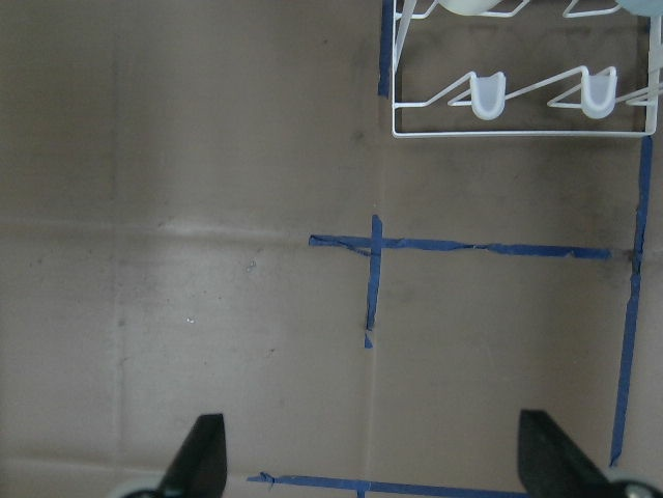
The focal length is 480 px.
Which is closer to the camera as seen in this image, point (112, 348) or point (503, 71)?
point (503, 71)

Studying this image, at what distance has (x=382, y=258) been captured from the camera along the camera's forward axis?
0.455 m

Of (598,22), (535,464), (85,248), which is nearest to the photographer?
(535,464)

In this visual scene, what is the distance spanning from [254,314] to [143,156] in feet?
0.606

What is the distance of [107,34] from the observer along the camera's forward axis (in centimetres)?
45.1

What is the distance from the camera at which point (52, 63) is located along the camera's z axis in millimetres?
456

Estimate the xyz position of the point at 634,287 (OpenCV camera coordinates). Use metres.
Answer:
(0.278, 0.036, 0.444)

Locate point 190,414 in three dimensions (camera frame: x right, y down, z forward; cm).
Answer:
(-14.3, 16.4, 47.9)

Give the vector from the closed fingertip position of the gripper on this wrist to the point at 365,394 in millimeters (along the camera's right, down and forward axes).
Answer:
(19, 83, 307)

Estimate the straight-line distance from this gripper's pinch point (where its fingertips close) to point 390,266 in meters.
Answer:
0.301

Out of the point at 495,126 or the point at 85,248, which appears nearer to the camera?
the point at 495,126

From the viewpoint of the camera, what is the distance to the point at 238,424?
1.565 feet

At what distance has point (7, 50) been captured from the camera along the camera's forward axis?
0.457 m

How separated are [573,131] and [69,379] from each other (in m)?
0.538

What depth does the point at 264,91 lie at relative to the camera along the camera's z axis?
44.8 cm

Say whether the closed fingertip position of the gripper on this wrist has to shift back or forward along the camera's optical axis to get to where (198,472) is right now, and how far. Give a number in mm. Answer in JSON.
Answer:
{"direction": "back", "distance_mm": 44}

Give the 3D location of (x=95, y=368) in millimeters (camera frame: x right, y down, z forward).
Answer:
(-237, 119, 480)

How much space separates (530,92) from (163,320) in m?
0.405

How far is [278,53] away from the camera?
0.445 meters

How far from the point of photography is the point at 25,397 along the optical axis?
0.487m

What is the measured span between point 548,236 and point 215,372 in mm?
342

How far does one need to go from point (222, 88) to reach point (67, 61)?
15.1cm

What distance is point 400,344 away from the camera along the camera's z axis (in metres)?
0.461

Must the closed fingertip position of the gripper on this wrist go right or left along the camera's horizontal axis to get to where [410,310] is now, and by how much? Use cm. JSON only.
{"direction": "right", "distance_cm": 6.1}

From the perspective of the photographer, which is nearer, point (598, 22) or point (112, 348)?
point (598, 22)

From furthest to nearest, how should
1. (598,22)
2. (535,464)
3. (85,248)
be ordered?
(85,248) > (598,22) > (535,464)

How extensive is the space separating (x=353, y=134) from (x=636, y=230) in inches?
10.78
